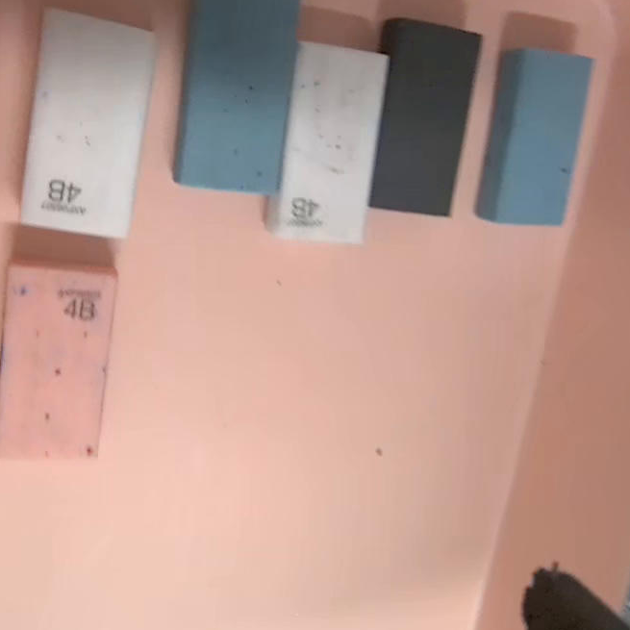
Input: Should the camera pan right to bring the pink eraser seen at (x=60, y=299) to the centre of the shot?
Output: no
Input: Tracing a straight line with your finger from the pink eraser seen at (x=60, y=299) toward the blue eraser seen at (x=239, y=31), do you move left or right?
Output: right
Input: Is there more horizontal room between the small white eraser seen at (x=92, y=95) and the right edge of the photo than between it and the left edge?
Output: yes
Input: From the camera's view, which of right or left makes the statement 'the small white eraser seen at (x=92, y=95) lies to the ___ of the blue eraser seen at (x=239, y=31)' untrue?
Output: right
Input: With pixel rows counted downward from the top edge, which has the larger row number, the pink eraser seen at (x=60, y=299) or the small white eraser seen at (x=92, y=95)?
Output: the pink eraser
